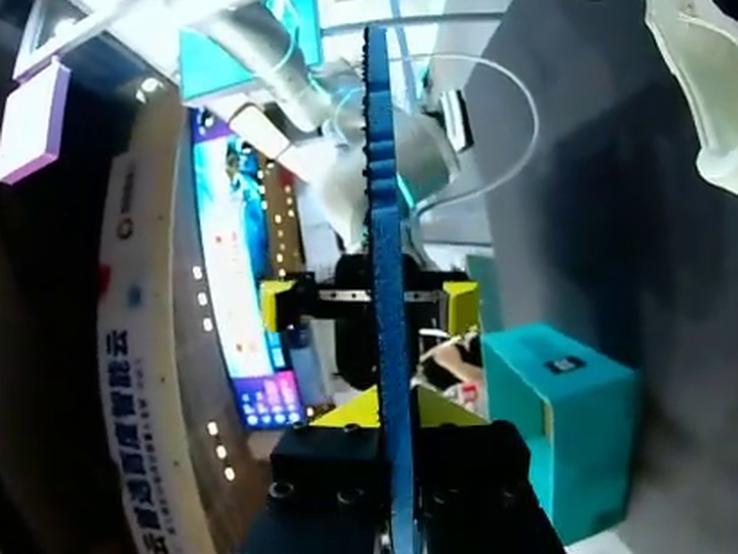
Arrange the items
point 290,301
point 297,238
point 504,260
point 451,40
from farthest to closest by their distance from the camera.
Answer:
point 297,238 > point 451,40 > point 504,260 > point 290,301

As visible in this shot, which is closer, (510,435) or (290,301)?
(510,435)

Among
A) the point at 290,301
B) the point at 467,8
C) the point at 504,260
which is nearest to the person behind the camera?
the point at 290,301

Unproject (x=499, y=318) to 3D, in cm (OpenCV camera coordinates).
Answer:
(38.9, 13.2, 108.9)

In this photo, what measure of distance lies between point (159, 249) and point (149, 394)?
2.245 meters

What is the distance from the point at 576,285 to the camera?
0.568 metres

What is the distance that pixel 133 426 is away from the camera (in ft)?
15.998

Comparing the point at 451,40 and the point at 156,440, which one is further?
the point at 156,440

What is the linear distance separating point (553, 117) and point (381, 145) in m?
0.587

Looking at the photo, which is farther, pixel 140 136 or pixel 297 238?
pixel 297 238

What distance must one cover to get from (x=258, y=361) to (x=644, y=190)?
24.118 ft

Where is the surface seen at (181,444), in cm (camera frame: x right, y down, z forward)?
(-292.1, 261.4, 493.0)

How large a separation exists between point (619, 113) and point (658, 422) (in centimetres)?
40.1

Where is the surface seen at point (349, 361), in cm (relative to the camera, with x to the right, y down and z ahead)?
(-1.6, 6.7, 29.5)

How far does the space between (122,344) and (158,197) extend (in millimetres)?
2363

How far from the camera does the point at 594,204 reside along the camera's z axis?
0.467 metres

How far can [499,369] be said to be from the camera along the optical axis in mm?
756

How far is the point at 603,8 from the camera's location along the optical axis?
0.305 metres

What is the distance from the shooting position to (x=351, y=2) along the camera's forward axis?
10.214 ft

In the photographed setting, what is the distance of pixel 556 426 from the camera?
0.408m

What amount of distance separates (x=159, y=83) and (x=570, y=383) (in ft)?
17.370

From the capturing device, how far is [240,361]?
7014mm

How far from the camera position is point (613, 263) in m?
0.444
